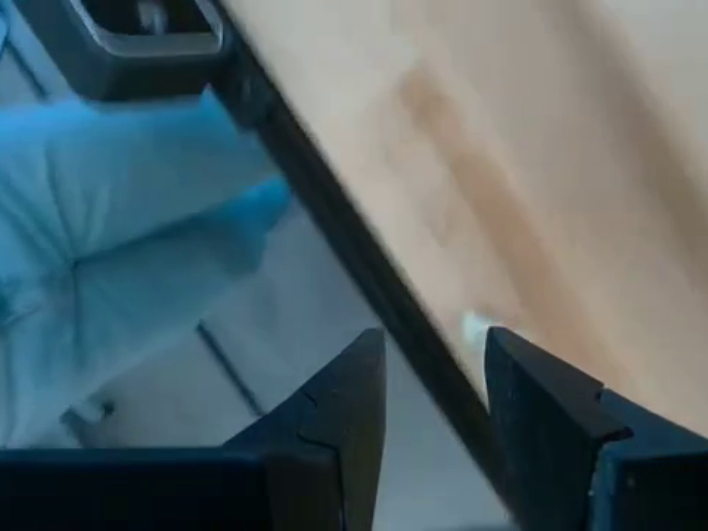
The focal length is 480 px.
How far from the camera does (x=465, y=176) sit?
14.8 centimetres

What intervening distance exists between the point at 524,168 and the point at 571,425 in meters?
0.092

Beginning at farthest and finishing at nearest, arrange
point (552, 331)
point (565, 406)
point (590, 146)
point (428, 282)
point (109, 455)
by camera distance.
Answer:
point (428, 282) → point (552, 331) → point (590, 146) → point (565, 406) → point (109, 455)

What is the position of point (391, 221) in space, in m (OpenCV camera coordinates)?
(0.014, -0.016, 0.170)

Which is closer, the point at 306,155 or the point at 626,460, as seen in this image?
the point at 626,460

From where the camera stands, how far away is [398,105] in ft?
0.501

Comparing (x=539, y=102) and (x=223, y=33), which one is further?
(x=223, y=33)

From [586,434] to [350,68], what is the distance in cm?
13.5

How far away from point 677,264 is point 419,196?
0.261ft

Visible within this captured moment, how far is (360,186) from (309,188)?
24 mm

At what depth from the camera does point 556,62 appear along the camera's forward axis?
122 millimetres

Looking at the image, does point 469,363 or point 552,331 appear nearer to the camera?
point 552,331

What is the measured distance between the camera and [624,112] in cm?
11.7

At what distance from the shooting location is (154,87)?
6.28 inches

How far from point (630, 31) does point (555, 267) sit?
66mm

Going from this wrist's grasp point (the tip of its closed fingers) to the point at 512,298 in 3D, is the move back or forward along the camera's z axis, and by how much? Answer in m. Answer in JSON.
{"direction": "forward", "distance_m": 0.047}

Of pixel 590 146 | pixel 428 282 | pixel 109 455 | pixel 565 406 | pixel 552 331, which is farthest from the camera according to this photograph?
pixel 428 282

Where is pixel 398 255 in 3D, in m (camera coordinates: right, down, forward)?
(0.017, -0.004, 0.174)

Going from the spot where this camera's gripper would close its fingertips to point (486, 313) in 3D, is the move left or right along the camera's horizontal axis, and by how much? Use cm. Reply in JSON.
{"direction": "right", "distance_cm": 2.6}

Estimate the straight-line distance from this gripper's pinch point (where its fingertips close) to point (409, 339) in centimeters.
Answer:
7.8

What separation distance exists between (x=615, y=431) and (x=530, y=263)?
9.3cm

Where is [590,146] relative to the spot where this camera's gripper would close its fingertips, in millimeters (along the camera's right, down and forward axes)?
(44, -51, 17)

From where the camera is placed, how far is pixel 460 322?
0.169 meters

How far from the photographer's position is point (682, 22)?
104 mm

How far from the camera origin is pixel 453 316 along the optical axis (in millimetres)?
170

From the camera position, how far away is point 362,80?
15.7cm

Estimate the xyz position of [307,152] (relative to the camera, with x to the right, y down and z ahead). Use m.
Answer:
(-0.017, -0.042, 0.180)
